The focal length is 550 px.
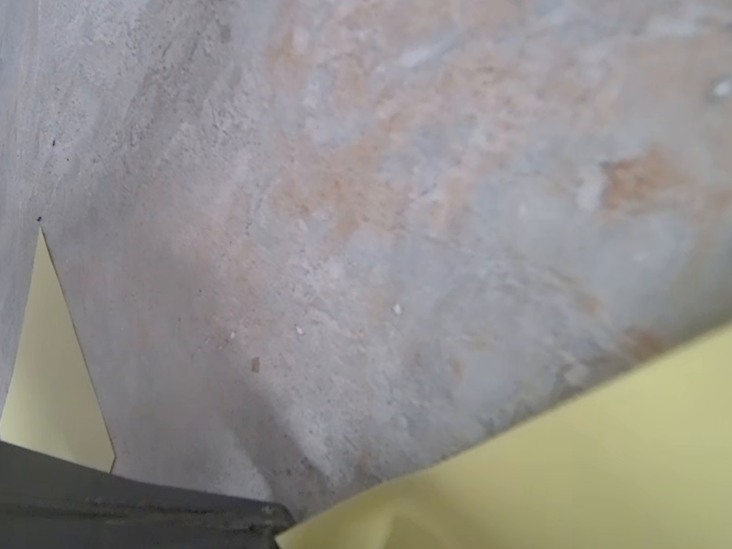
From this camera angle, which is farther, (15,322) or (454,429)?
(15,322)

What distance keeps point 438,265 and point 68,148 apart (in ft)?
0.701

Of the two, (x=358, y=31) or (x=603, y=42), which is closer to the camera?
(x=603, y=42)

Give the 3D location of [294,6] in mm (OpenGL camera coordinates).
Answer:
(-16, 55, -120)

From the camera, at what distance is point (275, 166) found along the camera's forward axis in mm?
124

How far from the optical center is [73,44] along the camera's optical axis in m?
0.234

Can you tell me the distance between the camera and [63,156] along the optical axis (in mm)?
244

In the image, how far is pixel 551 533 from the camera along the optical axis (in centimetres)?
7.4

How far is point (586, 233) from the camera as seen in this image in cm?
7.5

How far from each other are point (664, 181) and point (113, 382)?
0.184 metres

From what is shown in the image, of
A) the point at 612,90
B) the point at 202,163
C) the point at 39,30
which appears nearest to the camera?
the point at 612,90

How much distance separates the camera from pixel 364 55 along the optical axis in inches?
4.09

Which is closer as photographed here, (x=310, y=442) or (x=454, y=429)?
(x=454, y=429)

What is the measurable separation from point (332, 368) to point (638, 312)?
57 mm

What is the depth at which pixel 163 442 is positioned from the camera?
0.161 meters

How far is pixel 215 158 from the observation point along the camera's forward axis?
0.143 meters

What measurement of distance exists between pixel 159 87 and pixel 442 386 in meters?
0.132

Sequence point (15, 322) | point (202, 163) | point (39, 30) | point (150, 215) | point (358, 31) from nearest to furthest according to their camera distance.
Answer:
point (358, 31)
point (202, 163)
point (150, 215)
point (39, 30)
point (15, 322)

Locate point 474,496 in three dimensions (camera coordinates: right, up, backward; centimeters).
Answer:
(1.5, -3.0, -8.2)

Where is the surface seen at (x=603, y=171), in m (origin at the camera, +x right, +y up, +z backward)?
(0.030, 0.012, -0.073)

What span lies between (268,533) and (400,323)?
0.047m

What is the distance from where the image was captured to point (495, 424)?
0.273 ft

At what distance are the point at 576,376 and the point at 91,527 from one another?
90 millimetres
